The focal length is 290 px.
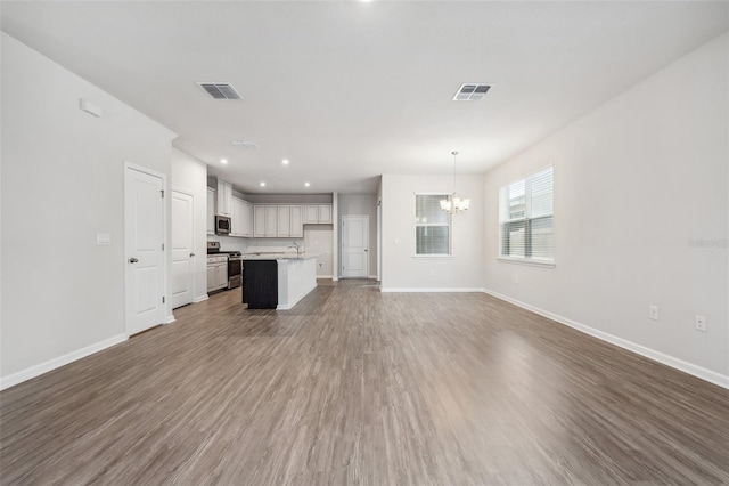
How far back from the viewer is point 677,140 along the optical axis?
2652 mm

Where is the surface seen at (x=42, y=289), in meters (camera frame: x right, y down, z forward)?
(-2.81, 0.40, 2.56)

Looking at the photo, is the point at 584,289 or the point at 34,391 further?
the point at 584,289

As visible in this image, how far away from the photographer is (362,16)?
212 cm

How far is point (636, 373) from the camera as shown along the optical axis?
2.50 meters

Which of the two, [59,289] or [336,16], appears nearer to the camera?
[336,16]

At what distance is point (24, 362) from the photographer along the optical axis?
2414mm

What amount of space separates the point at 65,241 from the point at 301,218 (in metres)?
6.75

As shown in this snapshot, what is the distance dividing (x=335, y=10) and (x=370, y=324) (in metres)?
3.43

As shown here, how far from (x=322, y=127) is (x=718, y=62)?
384cm

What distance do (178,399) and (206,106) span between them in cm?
313

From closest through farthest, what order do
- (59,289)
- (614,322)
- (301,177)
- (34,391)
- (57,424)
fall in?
(57,424) → (34,391) → (59,289) → (614,322) → (301,177)

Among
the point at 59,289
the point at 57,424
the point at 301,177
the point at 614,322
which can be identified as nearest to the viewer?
the point at 57,424

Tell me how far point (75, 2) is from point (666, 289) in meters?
5.32

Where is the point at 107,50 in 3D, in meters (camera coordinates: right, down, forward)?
(-2.21, -1.65, 2.51)

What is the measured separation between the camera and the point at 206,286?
6125 millimetres

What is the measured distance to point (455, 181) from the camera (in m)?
6.89

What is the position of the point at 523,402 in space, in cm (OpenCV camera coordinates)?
(112, 112, 206)

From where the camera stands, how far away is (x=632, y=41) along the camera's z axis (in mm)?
2367

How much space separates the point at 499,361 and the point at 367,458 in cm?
181

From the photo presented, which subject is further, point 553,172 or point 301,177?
point 301,177

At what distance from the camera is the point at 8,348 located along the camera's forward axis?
230 centimetres

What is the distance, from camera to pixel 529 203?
507 centimetres
